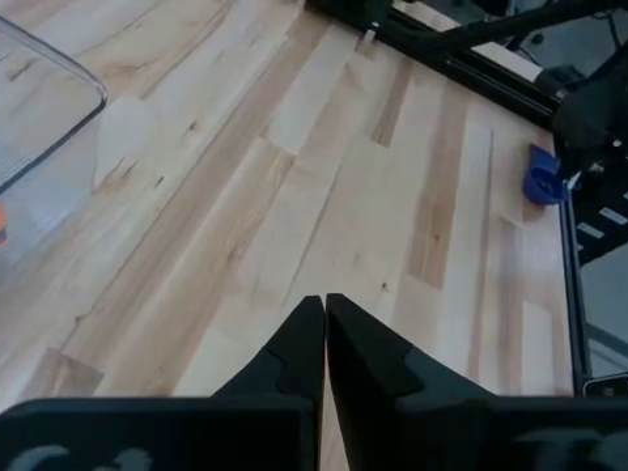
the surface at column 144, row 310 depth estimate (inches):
11.5
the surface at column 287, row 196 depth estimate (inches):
15.6
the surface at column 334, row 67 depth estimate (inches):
21.4
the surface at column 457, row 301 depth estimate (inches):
15.9
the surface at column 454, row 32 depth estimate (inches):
24.3
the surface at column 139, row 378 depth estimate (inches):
10.5
